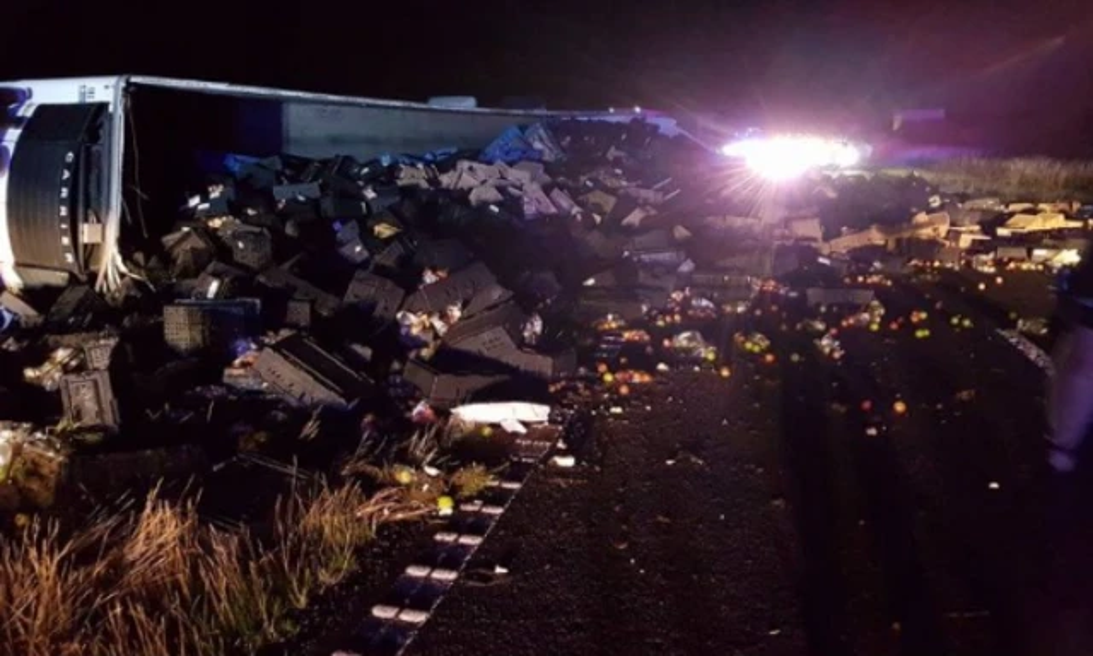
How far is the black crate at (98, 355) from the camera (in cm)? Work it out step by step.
Edge pixels: (83, 345), (116, 345)
Actual size ≈ 26.7 cm
Size in the image = 116 − 83 = 33 px
Focal length ≈ 840 px
Depth = focal length × actual size ÷ size in the image = 840 × 26.7 ÷ 33 = 679.6 cm
